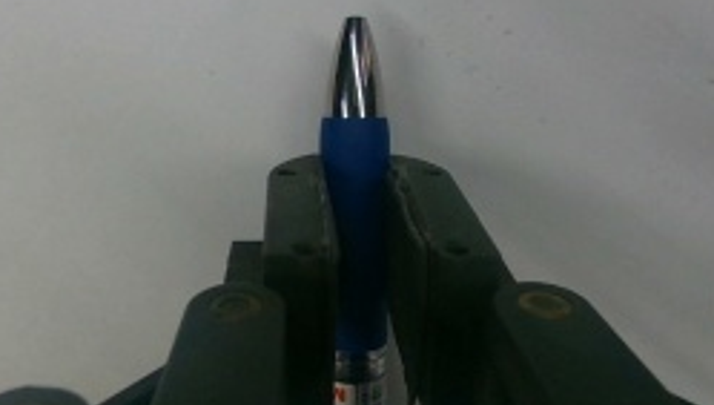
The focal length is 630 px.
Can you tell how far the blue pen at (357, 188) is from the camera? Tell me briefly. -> 9.4 cm from the camera.
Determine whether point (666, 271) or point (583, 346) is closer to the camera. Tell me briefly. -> Point (583, 346) is the nearer one.
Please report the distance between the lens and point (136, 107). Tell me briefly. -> Its depth is about 11.7 cm.
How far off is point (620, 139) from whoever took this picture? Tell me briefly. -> It's 11.5 cm away.
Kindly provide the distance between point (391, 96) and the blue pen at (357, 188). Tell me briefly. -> I get 2.2 cm.
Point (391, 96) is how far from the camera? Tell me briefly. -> That's 10.8 cm.
